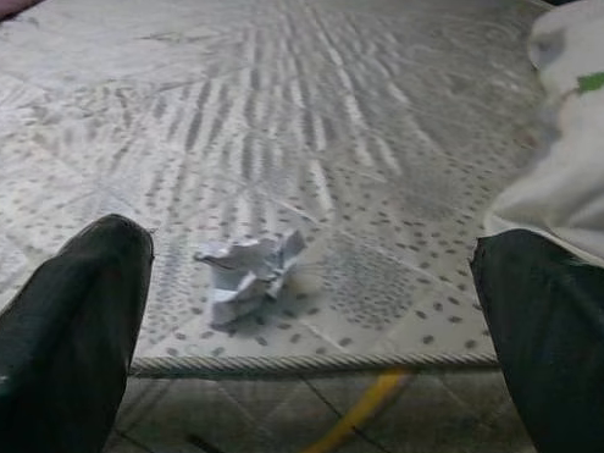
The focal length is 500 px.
(1) Distance of the paper ball located at x=249, y=276 from the lens?
Solution: 32.3 centimeters
(2) The paper ball located at x=249, y=276 from the point at x=278, y=173, distance?
Solution: 20.2 centimeters
(3) I'm trying to tell which is farther from the camera, the point at x=138, y=57 or the point at x=278, y=173.
Solution: The point at x=138, y=57
(4) The point at x=511, y=188 is how far from the camera?
Solution: 43.7 centimeters
(5) From the camera, how far is the point at x=79, y=253?
Solution: 7.6 centimeters
(6) I want to know how far the point at x=344, y=316 is from the camera.
Solution: 34.6 centimeters
(7) How far away from the viewer does the point at x=441, y=153 sit?
Solution: 55.3 centimeters
(8) Compute the norm of the vector from the point at x=511, y=188 to the point at x=79, y=253.
Solution: 42.2 centimeters
